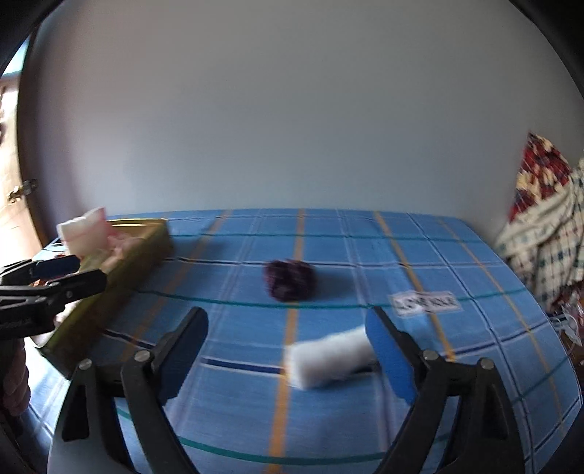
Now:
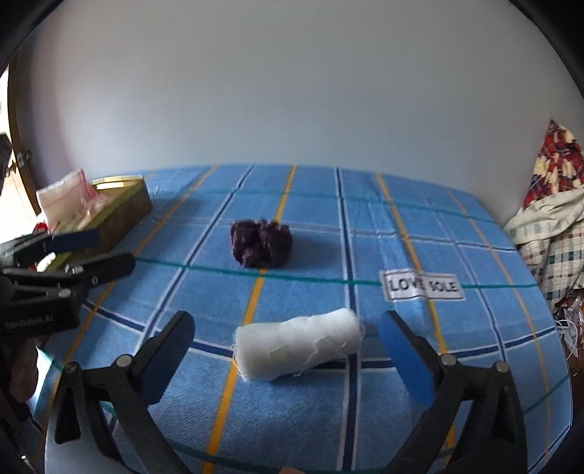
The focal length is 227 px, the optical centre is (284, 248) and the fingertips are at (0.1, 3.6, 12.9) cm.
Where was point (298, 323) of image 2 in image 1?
[336, 338]
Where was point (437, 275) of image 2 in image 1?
[436, 293]
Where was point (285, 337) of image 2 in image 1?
[330, 349]
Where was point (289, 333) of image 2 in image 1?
[332, 346]
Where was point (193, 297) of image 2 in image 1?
[238, 329]
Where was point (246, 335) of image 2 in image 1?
[299, 351]
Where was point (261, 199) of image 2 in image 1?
[279, 241]
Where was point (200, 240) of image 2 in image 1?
[231, 279]
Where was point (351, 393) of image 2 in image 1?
[383, 391]
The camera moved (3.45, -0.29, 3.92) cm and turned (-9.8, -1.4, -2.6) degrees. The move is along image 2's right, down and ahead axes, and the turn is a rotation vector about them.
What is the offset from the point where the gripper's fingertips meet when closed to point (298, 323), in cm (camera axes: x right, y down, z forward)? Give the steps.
Match in image 1: (336, 338)
Lens distortion: too large to triangulate
Estimated depth ~ 13.1 cm
Right of the camera ~ 0.8 cm
Down from the camera ~ 4.5 cm
Offset = (right, down, depth) - fingertips = (0.8, 4.5, 13.1) - (0.1, 3.6, 12.9) = (0.7, 0.9, 0.2) cm
If I closed now, would that point be between the fingertips? yes
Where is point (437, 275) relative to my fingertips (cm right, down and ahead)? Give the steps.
Match in image 1: (436, 293)
Lens distortion: too large to triangulate
Estimated depth ~ 20.3 cm
Right of the camera ~ 16.5 cm
Down from the camera ~ 2.9 cm
Offset = (right, down, depth) - fingertips = (16.5, 2.9, 20.3) - (0.1, 3.6, 12.9) = (16.4, -0.7, 7.4) cm
If I closed now, would that point be between the fingertips? no
